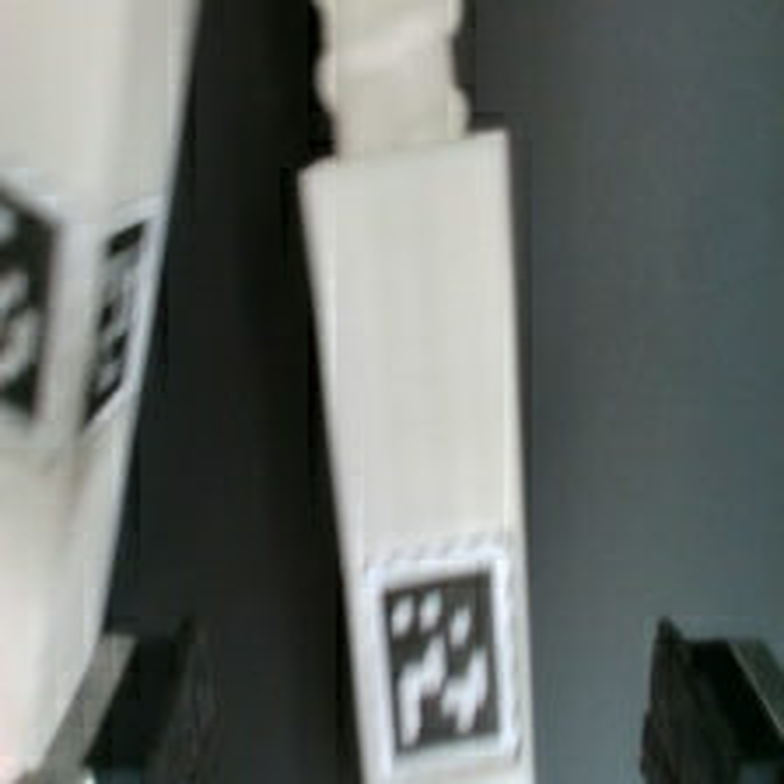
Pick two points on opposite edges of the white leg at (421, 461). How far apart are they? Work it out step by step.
Physical span ~ 3.3 cm
Edge pixels: (332, 464), (518, 458)
Span in the image = sqrt((518 - 332)**2 + (464 - 458)**2) = 186 px
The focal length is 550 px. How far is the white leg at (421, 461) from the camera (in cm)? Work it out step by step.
Depth = focal length * physical span / span in the image = 550 * 3.3 / 186 = 9.8 cm
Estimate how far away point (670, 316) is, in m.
0.133
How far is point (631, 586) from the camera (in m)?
0.143
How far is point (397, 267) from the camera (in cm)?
9.4
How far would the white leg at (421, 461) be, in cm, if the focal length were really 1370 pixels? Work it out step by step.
Depth = focal length * physical span / span in the image = 1370 * 3.3 / 186 = 24.3 cm
